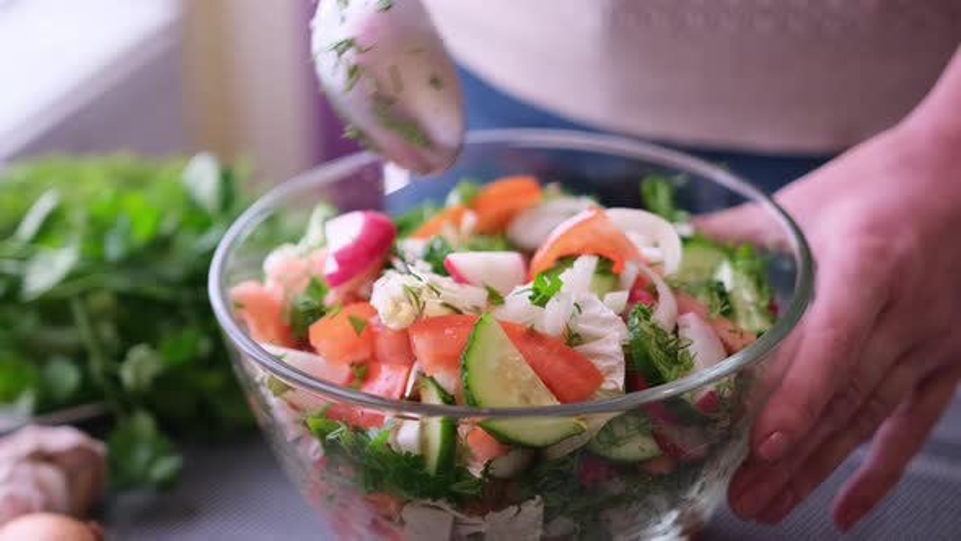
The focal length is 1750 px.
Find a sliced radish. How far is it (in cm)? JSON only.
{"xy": [543, 220], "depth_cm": 64.9}
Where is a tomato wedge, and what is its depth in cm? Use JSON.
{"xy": [530, 344], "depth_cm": 54.4}
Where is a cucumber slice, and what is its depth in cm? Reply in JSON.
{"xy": [509, 388], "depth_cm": 53.2}
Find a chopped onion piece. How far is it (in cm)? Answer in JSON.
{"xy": [652, 232], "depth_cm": 62.3}
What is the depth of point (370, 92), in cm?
55.2
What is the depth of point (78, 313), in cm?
74.3
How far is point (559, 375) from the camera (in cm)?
54.0
